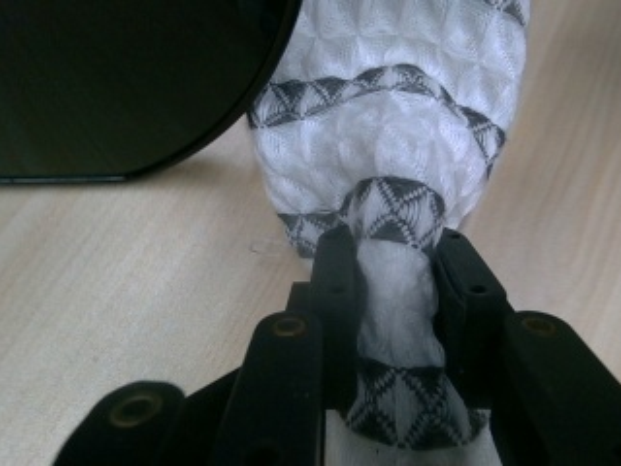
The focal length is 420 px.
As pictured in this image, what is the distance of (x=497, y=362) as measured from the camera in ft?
0.216

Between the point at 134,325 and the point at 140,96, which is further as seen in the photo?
the point at 134,325

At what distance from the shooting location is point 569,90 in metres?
0.159

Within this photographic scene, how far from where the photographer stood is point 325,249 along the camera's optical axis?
8.0 cm

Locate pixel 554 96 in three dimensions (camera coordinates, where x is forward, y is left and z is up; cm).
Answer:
(15.8, -9.6, 5.4)

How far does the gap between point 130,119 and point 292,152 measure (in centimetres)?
4.5

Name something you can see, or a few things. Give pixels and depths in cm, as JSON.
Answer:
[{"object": "plate", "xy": [82, 88], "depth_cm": 9.4}]

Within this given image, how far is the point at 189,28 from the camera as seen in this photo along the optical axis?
8.2cm

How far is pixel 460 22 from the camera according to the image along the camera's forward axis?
84 mm

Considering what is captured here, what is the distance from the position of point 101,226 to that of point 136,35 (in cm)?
6.4

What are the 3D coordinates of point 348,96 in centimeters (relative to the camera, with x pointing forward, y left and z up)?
(8.2, -0.8, 2.7)

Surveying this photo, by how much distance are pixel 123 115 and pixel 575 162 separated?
15.3 centimetres

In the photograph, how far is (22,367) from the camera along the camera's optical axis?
11.8 cm

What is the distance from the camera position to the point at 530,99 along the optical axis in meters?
0.156

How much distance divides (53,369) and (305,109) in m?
0.098

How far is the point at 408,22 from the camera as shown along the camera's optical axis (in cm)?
8.3

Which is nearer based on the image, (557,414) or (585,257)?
(557,414)

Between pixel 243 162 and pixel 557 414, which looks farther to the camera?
pixel 243 162
